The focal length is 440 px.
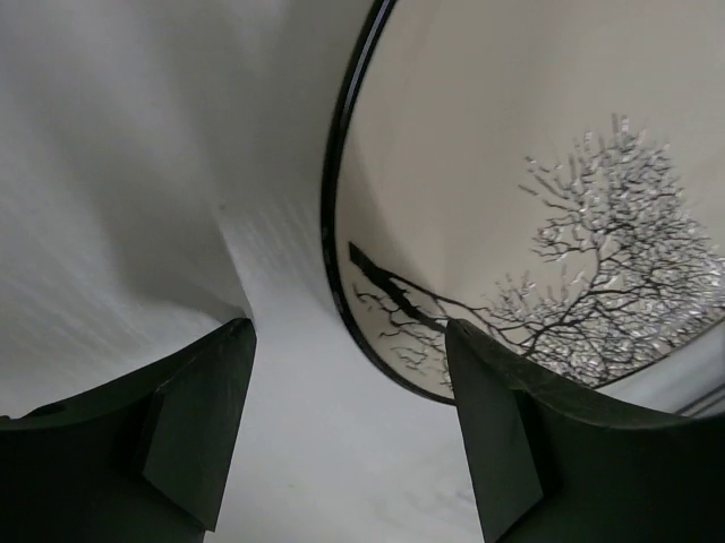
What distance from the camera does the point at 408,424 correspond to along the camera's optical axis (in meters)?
0.21

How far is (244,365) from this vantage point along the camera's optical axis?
135 mm

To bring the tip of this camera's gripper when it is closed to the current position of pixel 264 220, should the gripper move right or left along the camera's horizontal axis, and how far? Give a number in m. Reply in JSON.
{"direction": "left", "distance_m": 0.023}

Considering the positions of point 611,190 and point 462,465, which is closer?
point 611,190

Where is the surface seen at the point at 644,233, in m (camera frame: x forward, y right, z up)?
(0.171, 0.109, 0.017)

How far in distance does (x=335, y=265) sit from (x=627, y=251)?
0.12m

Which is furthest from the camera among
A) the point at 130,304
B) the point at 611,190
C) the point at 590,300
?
the point at 590,300

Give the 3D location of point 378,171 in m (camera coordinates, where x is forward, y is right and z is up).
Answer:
(0.120, 0.004, 0.029)

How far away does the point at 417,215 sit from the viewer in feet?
0.43

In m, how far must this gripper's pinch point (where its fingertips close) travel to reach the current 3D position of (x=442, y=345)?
0.04

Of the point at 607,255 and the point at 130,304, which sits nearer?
the point at 130,304

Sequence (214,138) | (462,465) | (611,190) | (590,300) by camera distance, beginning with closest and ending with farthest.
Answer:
(214,138) → (611,190) → (590,300) → (462,465)

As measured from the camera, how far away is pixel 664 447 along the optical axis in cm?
4.5

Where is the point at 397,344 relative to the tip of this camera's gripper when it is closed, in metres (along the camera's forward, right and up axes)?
(0.011, 0.017, -0.008)

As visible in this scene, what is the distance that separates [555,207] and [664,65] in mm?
49

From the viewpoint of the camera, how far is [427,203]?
0.13 m

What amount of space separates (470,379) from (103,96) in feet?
0.36

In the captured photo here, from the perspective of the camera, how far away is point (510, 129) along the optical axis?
0.408 feet

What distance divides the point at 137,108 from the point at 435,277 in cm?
9.8

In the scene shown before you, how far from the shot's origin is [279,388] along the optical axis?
0.17 meters

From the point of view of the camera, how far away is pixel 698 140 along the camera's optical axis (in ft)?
0.49

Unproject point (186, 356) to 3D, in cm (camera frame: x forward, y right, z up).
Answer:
(10.5, -4.3, -1.9)

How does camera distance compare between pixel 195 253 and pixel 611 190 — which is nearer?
pixel 195 253

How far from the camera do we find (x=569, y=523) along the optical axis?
0.07m

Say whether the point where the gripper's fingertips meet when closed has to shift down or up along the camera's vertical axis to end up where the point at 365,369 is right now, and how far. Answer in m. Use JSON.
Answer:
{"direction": "down", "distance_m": 0.021}

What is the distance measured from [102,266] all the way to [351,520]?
0.21m

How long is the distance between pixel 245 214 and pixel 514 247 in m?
0.09
